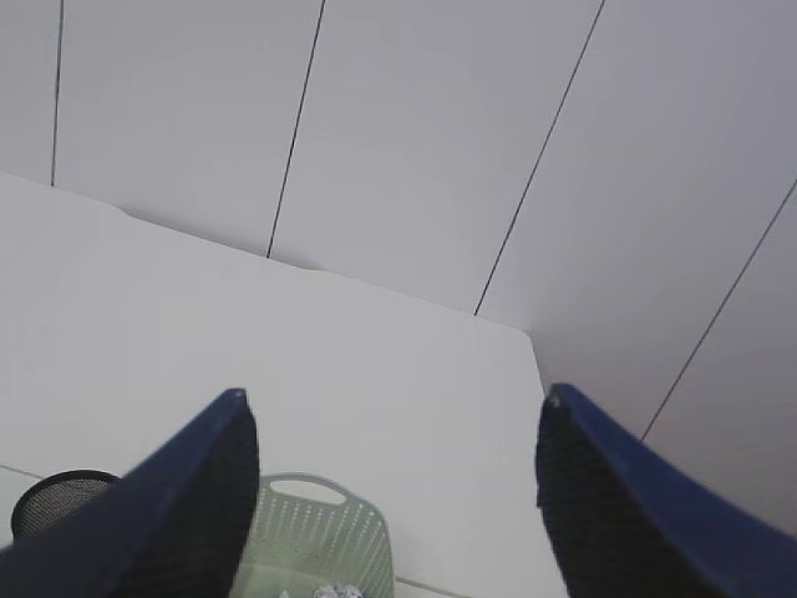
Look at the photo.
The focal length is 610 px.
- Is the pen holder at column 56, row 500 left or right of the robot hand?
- left
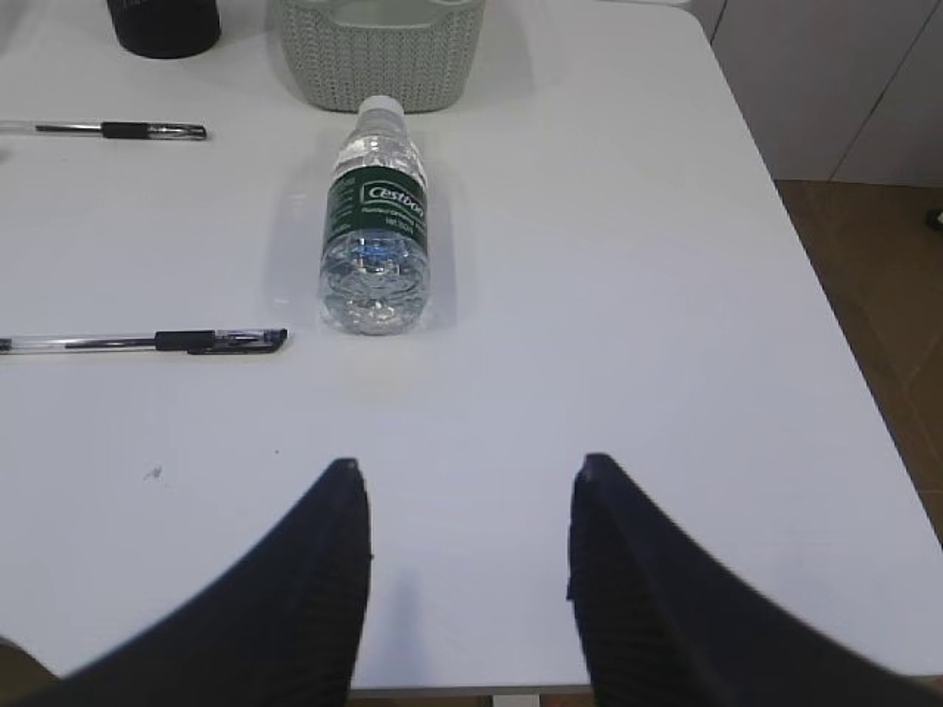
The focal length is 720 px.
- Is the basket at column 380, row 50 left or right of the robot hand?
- left
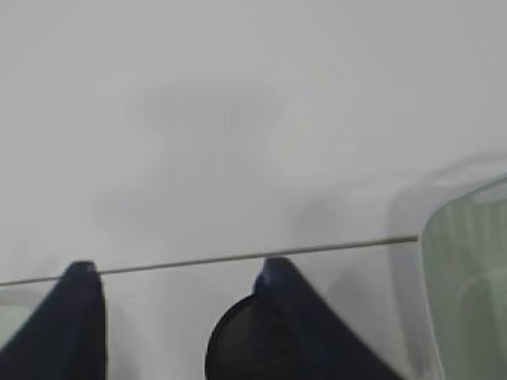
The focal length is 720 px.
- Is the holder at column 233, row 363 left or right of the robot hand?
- right
